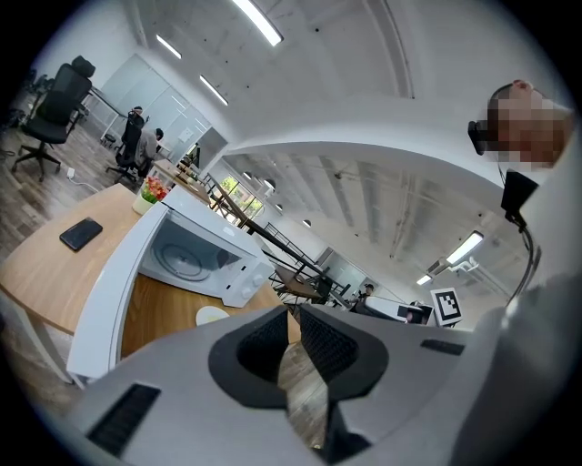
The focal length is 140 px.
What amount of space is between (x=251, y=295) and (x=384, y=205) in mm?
3765

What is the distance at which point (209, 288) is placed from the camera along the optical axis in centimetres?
45.2

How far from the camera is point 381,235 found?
420.8 centimetres

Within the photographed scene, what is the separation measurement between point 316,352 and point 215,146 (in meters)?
5.73

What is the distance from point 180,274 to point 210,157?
5.32 m

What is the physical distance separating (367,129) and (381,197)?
2.42 metres

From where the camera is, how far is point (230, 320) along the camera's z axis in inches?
2.93

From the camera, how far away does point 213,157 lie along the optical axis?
4.12m

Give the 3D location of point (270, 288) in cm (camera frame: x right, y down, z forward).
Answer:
(-16.9, 39.8, 99.0)

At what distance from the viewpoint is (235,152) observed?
155.45 inches

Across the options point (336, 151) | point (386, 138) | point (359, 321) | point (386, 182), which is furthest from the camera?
point (386, 182)

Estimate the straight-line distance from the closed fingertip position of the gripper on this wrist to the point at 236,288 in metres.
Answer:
0.46

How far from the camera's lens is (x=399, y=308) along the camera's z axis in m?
0.18

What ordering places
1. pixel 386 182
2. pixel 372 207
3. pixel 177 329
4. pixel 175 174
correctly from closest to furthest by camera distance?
pixel 177 329, pixel 175 174, pixel 386 182, pixel 372 207

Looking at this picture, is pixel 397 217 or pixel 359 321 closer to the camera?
pixel 359 321

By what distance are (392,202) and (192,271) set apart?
12.377ft

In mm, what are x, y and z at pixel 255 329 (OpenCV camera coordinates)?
(-21, 52, 66)

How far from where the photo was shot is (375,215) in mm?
3715

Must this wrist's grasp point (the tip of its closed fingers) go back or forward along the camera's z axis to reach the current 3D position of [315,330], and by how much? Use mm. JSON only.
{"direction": "back", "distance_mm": 24}

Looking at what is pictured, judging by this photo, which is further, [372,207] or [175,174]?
[372,207]

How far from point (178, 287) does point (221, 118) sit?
17.999 feet

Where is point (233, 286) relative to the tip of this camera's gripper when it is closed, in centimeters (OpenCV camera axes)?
(-23.8, 14.0, 38.0)

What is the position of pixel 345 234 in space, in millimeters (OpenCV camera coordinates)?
(2226, -72, 5683)

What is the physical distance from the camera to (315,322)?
86 millimetres

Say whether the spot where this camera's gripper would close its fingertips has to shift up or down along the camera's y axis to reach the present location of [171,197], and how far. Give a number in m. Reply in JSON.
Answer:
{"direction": "up", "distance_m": 0.165}

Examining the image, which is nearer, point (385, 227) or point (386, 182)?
point (386, 182)

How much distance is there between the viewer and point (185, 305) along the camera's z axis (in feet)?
1.16
